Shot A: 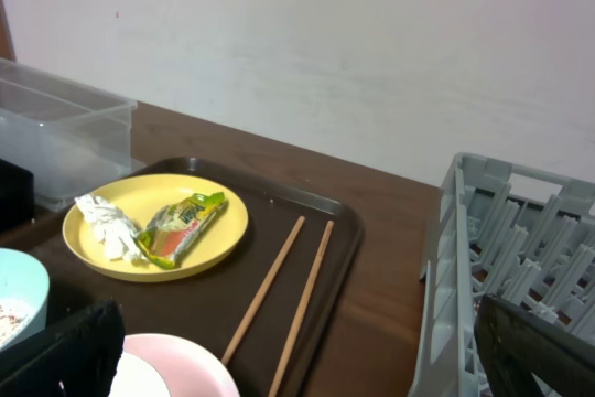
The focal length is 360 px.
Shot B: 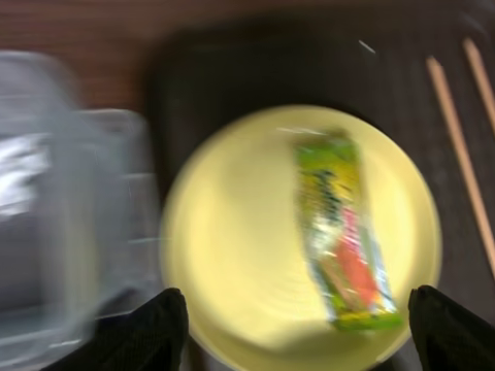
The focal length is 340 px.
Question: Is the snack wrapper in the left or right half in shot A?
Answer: left

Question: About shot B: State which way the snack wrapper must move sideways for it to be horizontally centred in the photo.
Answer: left

